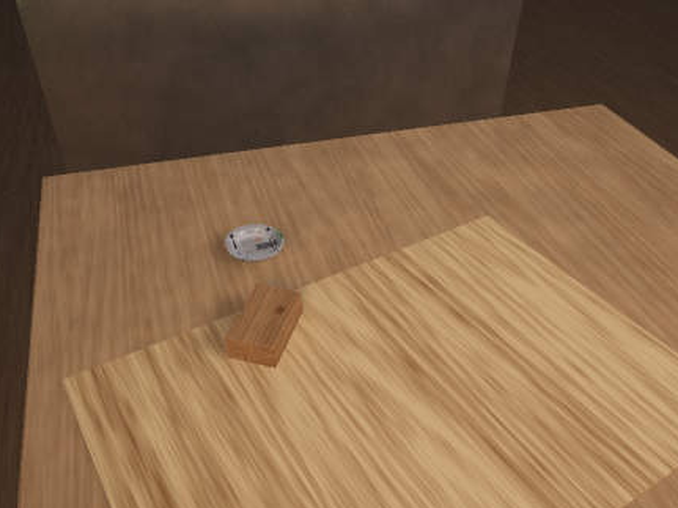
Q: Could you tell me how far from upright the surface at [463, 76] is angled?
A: 0 degrees
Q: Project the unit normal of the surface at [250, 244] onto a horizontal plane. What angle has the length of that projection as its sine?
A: 2 degrees
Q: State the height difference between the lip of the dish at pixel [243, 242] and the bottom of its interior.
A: 0.7 cm
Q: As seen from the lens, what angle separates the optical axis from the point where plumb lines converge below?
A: 52 degrees
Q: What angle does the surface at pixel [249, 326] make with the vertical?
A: 90 degrees
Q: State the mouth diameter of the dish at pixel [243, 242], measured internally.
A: 4.6 cm
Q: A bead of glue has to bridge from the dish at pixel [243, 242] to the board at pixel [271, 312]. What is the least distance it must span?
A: 4.3 cm
